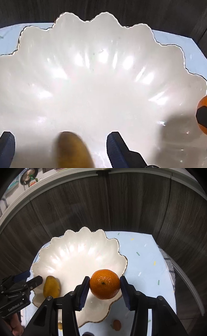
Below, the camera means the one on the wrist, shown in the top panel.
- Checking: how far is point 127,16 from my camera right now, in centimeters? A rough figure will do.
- 54 cm
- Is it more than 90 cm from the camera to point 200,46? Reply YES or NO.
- NO
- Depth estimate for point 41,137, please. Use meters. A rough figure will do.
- 0.19 m
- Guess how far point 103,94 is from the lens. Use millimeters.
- 254 mm
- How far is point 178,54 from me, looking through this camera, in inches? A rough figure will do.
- 10 in
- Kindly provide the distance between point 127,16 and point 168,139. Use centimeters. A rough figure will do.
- 42 cm
